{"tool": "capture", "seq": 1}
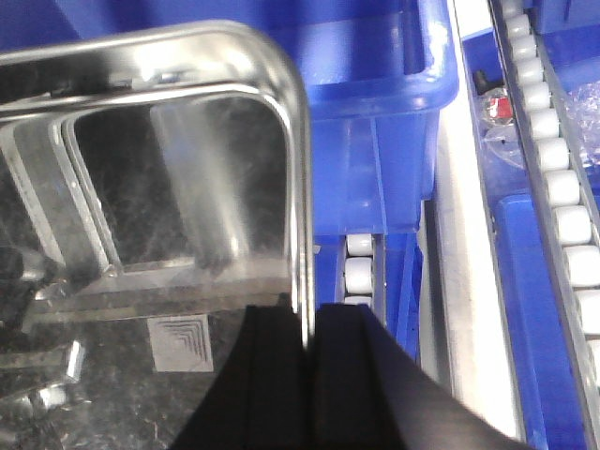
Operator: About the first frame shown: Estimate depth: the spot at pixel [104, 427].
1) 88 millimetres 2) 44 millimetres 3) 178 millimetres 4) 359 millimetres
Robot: 3
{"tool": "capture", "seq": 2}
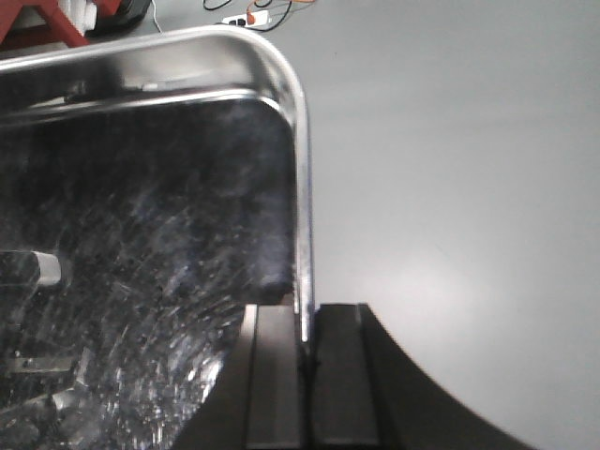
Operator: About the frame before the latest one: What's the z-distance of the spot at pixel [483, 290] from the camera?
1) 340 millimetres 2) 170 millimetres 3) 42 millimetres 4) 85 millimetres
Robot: 1
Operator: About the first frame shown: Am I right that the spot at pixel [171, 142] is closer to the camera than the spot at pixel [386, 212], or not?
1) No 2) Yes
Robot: 2
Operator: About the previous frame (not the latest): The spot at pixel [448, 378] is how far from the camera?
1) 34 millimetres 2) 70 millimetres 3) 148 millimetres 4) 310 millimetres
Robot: 4
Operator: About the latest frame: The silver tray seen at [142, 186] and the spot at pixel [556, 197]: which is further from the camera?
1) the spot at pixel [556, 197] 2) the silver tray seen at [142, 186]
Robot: 1
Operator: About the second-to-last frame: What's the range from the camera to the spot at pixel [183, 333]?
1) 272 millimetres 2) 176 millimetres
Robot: 2
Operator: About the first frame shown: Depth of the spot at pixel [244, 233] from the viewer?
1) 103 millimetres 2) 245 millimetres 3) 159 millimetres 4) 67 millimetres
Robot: 3
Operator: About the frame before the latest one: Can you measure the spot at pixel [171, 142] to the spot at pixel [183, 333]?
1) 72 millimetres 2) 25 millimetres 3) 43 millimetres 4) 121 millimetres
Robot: 1
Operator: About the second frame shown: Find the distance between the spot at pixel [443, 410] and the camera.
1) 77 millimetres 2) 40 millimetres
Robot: 1
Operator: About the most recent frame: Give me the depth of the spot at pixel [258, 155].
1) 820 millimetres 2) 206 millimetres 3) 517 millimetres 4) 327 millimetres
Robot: 2
